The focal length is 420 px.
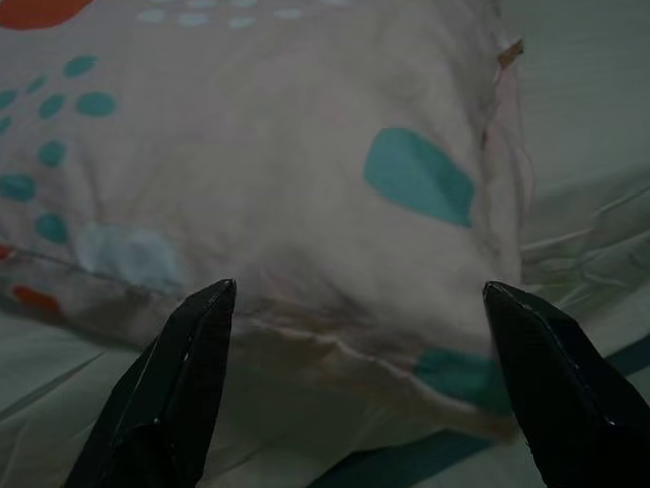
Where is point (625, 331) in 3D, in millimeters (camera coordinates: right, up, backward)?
(280, -81, -394)

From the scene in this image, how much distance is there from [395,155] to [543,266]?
22.2 centimetres

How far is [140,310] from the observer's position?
17.9 centimetres

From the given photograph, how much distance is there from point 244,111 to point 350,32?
7.1 centimetres

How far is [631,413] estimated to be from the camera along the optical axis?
67 mm

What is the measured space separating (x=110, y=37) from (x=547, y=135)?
318mm

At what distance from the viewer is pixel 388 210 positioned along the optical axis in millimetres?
135

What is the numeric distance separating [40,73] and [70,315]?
0.116 meters

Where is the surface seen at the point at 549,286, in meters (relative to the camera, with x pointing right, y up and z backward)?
(0.175, -0.034, -0.330)

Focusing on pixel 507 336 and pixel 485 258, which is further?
pixel 485 258

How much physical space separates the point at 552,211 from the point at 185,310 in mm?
283

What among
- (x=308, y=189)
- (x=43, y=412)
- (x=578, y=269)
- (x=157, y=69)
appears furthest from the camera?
(x=578, y=269)

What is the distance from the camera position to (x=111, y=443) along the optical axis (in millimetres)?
64

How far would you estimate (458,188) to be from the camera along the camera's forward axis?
0.475 ft

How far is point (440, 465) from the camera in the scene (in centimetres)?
54.3

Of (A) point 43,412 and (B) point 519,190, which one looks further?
(B) point 519,190

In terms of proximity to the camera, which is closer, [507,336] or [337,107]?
[507,336]

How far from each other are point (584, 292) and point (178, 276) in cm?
33.2

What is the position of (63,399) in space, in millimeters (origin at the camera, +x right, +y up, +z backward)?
(-133, -79, -215)

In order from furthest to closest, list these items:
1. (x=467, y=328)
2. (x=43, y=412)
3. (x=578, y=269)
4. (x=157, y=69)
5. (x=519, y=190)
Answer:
(x=578, y=269) > (x=519, y=190) > (x=43, y=412) > (x=157, y=69) > (x=467, y=328)

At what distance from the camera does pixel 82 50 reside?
0.202m

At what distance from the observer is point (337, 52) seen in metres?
0.185

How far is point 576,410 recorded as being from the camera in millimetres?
72
